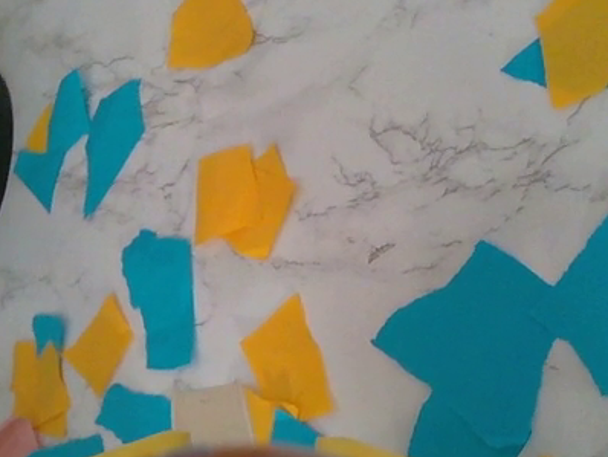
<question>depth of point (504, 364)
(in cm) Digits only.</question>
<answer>23.7</answer>
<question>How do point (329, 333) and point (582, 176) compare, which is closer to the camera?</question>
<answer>point (582, 176)</answer>
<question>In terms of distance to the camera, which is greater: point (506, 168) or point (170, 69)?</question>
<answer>point (170, 69)</answer>
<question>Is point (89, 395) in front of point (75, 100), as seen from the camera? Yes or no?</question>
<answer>yes</answer>
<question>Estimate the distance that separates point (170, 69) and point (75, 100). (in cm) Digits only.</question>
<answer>10.8</answer>
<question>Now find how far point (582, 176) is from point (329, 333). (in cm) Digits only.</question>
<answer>12.7</answer>
